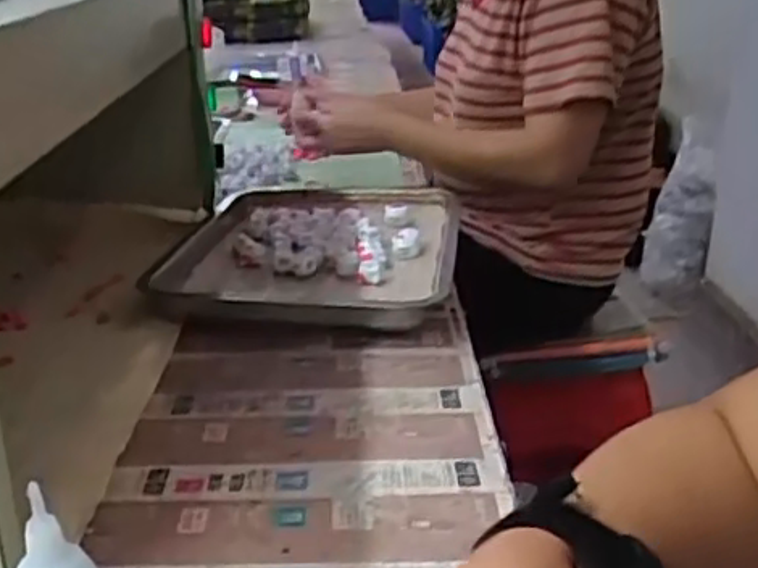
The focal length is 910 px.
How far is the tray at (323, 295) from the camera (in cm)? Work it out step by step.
Endpoints: (140, 276), (453, 276)
Actual size ≈ 26.5 cm
Apparent size = 453 − 140 = 313 px
Depth = focal length × actual size ÷ apparent size = 910 × 26.5 ÷ 313 = 77.0 cm
